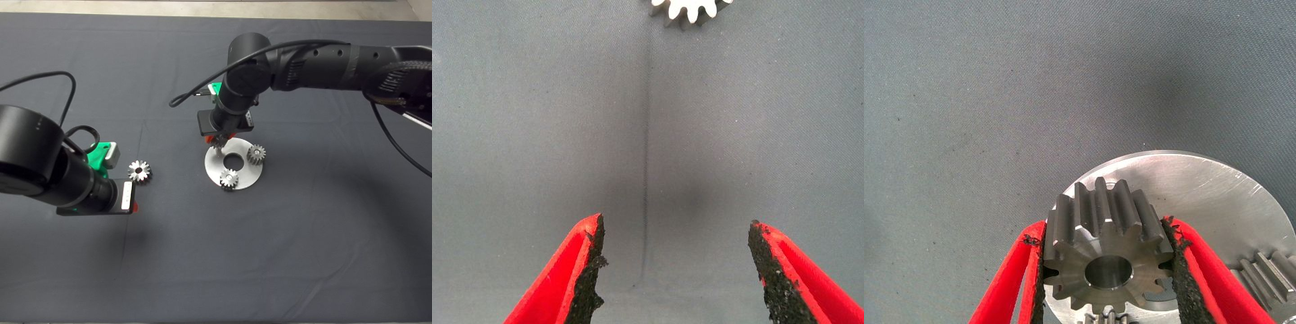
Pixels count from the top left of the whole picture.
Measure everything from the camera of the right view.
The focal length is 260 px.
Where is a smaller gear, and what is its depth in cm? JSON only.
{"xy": [1104, 250], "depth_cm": 7.8}
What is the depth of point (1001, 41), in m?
0.130
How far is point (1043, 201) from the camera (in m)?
0.151
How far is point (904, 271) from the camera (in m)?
0.181
